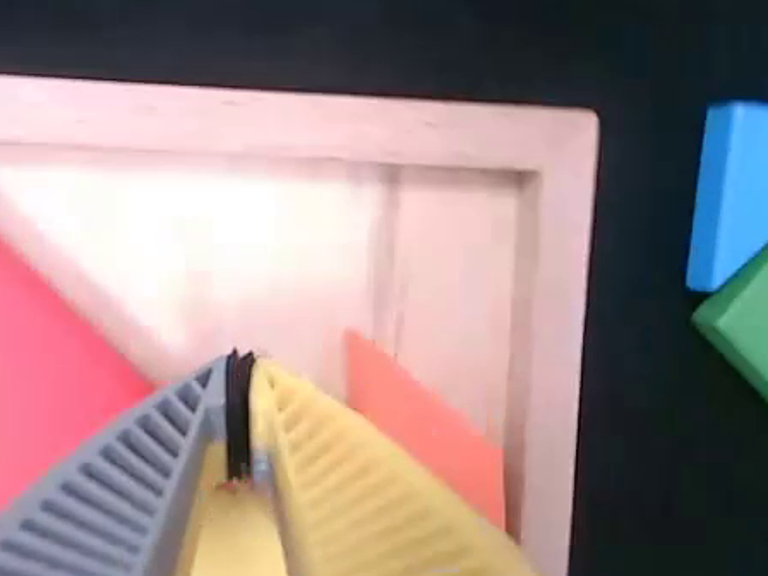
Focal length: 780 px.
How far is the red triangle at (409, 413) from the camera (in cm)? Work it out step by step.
Real size ≈ 3.8 cm
Edge pixels: (346, 361), (502, 490)
Size in the image = √((502 − 346)² + (490 − 361)²) = 202 px
Depth = focal length × real size / size in the image = 780 × 3.8 / 202 = 14.7 cm
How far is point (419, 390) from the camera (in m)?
0.139
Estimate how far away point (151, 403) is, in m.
0.112
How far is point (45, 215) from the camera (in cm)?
12.5
